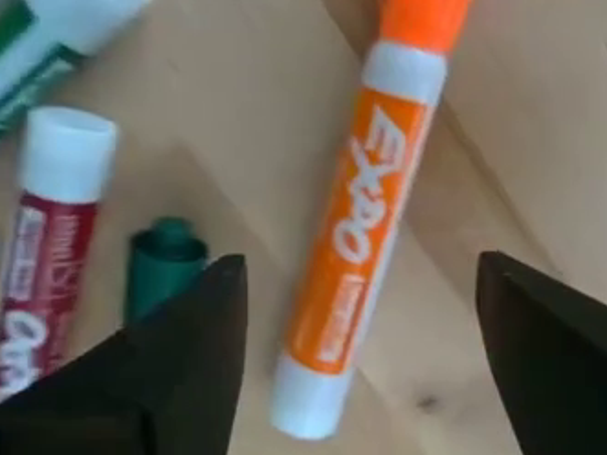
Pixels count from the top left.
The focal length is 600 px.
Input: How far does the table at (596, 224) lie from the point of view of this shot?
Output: 14.4 cm
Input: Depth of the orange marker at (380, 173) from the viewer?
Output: 12.4 cm
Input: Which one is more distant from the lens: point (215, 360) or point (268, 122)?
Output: point (268, 122)
